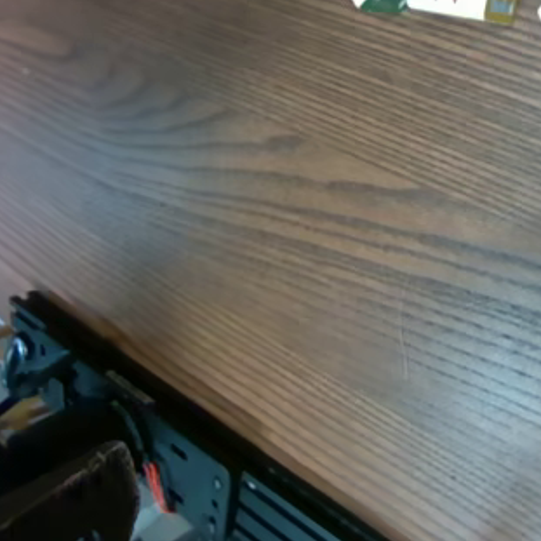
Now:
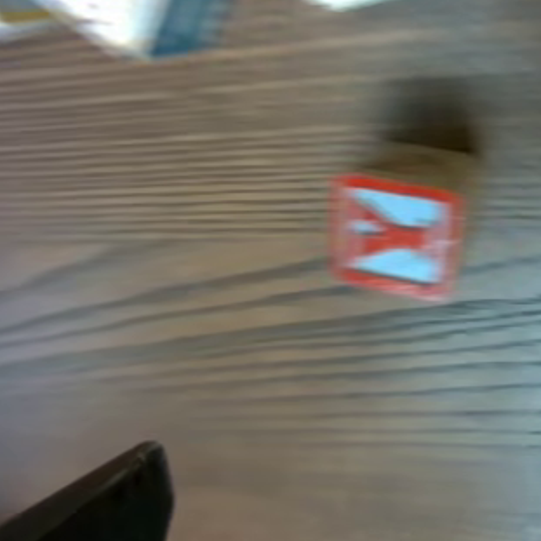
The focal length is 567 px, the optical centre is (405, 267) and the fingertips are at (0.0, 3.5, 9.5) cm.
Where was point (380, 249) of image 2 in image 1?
out of view
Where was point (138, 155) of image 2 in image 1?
[493, 138]
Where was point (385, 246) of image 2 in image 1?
out of view
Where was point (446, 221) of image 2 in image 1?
out of view
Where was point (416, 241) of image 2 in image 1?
out of view
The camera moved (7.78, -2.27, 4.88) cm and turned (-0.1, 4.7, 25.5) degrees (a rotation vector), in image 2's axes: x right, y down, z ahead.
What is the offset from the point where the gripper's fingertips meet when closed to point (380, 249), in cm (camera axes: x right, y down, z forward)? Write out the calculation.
In image 1: out of view, so can't triangulate
Estimated depth ≈ 13.8 cm
Right of the camera = (x - centre x) · depth / focal length = (380 - 405) · 13.8 / 567 = -0.6 cm
Down from the camera = (y - centre y) · depth / focal length = (249 - 267) · 13.8 / 567 = -0.4 cm
Offset = (right, down, depth) - fingertips = (-0.6, -0.4, 13.8) - (0.0, 3.5, 9.5) = (-0.6, -3.9, 4.3) cm
Between the fingers? no
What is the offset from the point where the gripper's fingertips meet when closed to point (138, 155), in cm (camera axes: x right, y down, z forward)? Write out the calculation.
In image 1: (493, 138)
Lens distortion: small
With the camera's turn undone = (493, 138) rotated by (0.1, -4.7, -25.5) degrees = (384, 123)
Parallax in x = 384 - 138 = 246 px
Pixels from centre = 384 - 405 = -21 px
Depth = (focal length · move right - pixels from centre · move ahead) / parallax = (567 · 7.78 - (-21) · 4.88) / 246 = (4411.26 - (-102.48)) / 246 = 4513.74 / 246 = 18.3 cm
Right of the camera = (x - centre x) · depth / focal length = (138 - 405) · 18.3 / 567 = -8.6 cm
Down from the camera = (y - centre y) · depth / focal length = (155 - 267) · 18.3 / 567 = -3.6 cm
Offset = (right, down, depth) - fingertips = (-8.6, -3.6, 18.3) - (0.0, 3.5, 9.5) = (-8.6, -7.1, 8.8) cm
Between the fingers? no
